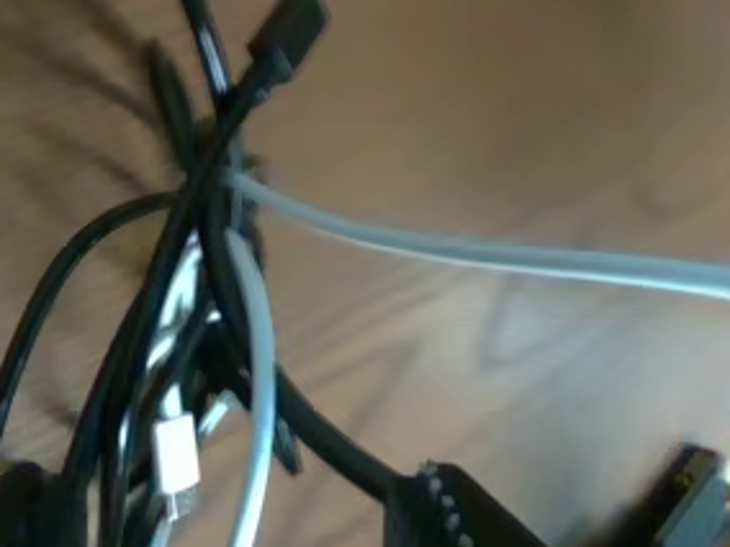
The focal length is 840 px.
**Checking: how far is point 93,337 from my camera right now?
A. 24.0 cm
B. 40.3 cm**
A. 24.0 cm

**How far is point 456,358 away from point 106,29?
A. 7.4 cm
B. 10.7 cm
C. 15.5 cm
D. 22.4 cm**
D. 22.4 cm

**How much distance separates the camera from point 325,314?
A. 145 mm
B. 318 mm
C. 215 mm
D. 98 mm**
B. 318 mm

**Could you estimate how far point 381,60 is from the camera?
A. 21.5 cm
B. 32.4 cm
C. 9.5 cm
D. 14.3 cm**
B. 32.4 cm

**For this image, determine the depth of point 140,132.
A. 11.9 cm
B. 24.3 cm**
B. 24.3 cm

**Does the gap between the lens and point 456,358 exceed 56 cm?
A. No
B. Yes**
A. No

